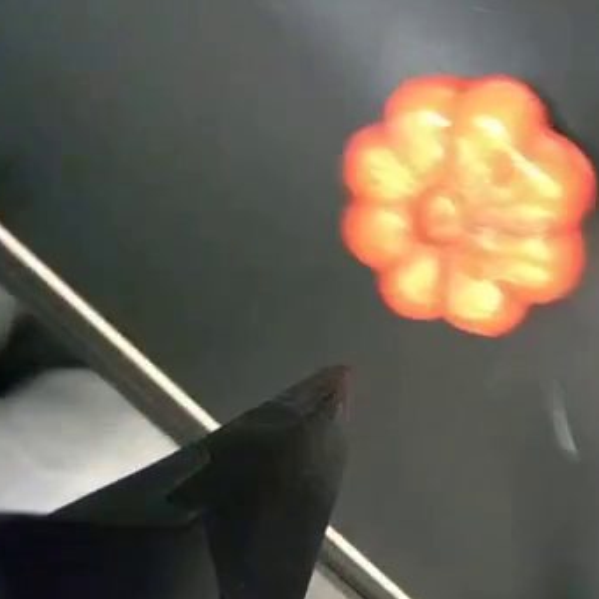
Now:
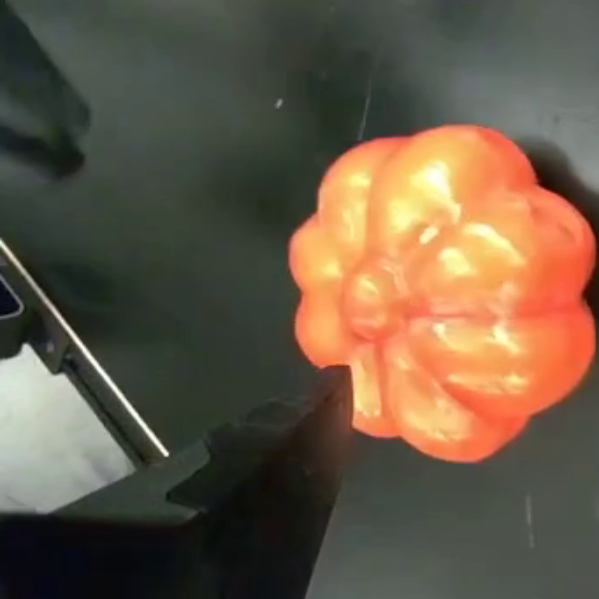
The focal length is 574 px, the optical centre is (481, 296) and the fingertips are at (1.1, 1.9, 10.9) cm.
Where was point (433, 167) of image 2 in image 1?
[493, 117]
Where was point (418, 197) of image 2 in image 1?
[482, 138]
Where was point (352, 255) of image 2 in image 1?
[425, 176]
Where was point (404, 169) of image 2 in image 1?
[470, 114]
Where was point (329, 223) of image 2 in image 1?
[399, 145]
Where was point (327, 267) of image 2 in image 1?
[396, 182]
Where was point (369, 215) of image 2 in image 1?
[441, 146]
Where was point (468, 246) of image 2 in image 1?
[518, 182]
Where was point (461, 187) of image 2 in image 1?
[517, 136]
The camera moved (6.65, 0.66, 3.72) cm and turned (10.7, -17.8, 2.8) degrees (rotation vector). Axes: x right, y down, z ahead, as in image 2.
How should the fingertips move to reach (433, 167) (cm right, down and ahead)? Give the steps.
Same point in image 1: (493, 117)
Lens distortion: small
With the camera's turn undone = (493, 117) rotated by (-10.7, 17.8, -2.8) degrees = (668, 219)
Shift in x = 668 - 433 = 235 px
Pixels from centre = 668 - 481 = 187 px
Depth = (focal length · move right - pixels from centre · move ahead) / shift = (574 · 6.65 - 187 · 3.72) / 235 = (3817.1 - 695.64) / 235 = 3121.46 / 235 = 13.3 cm
Right of the camera = (x - centre x) · depth / focal length = (433 - 481) · 13.3 / 574 = -1.1 cm
Down from the camera = (y - centre y) · depth / focal length = (167 - 296) · 13.3 / 574 = -3.0 cm
Offset = (right, down, depth) - fingertips = (-1.1, -3.0, 13.3) - (1.1, 1.9, 10.9) = (-2.2, -4.9, 2.4) cm
Is that point where the fingertips would close? no
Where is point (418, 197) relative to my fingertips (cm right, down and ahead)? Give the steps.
Same point in image 1: (482, 138)
Lens distortion: small
With the camera's turn undone = (482, 138) rotated by (-10.7, 17.8, -2.8) degrees = (658, 241)
Shift in x = 658 - 418 = 240 px
Pixels from centre = 658 - 481 = 177 px
Depth = (focal length · move right - pixels from centre · move ahead) / shift = (574 · 6.65 - 177 · 3.72) / 240 = (3817.1 - 658.44) / 240 = 3158.66 / 240 = 13.2 cm
Right of the camera = (x - centre x) · depth / focal length = (418 - 481) · 13.2 / 574 = -1.4 cm
Down from the camera = (y - centre y) · depth / focal length = (197 - 296) · 13.2 / 574 = -2.3 cm
Offset = (right, down, depth) - fingertips = (-1.4, -2.3, 13.2) - (1.1, 1.9, 10.9) = (-2.5, -4.2, 2.3) cm
Is that point where the fingertips would close? no
